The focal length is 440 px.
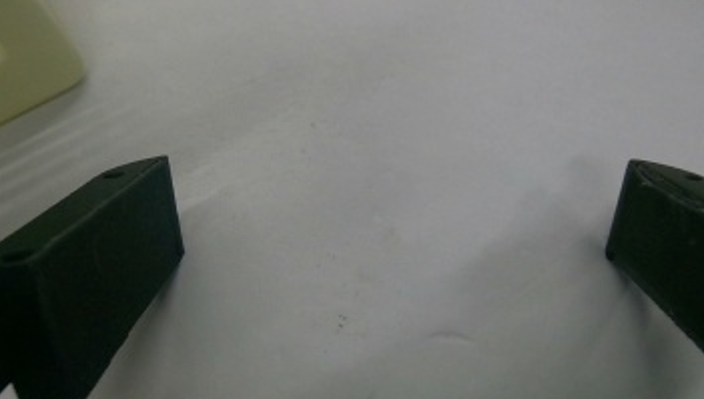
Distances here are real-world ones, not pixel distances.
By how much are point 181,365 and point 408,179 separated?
62 mm

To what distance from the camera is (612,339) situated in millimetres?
88

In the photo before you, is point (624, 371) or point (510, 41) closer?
point (624, 371)

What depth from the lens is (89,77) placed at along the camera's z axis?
4.55 inches

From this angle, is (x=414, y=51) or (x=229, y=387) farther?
(x=414, y=51)

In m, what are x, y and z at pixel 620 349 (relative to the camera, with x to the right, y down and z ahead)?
(0.055, 0.031, 0.087)

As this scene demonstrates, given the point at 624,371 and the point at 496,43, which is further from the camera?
the point at 496,43

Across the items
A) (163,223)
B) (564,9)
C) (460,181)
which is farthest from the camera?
(564,9)

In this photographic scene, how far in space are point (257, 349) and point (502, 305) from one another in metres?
0.051

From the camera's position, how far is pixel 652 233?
0.072 m

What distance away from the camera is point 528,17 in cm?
12.5

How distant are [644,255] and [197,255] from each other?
88mm

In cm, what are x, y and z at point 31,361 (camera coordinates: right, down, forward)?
(-4.2, 2.1, 5.9)

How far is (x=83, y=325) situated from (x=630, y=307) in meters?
0.101

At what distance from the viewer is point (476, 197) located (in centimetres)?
10.1

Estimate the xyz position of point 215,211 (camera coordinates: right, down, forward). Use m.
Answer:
(-0.031, 0.003, 0.100)

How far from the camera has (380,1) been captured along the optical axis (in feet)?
0.416

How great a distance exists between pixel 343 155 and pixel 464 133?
3.1 cm

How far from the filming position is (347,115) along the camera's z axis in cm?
11.1

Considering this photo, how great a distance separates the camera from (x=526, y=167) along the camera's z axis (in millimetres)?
105

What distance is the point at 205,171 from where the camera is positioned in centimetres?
10.4

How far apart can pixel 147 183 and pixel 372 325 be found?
0.051 meters

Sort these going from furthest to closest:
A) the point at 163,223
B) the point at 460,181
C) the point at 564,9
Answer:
the point at 564,9 → the point at 460,181 → the point at 163,223
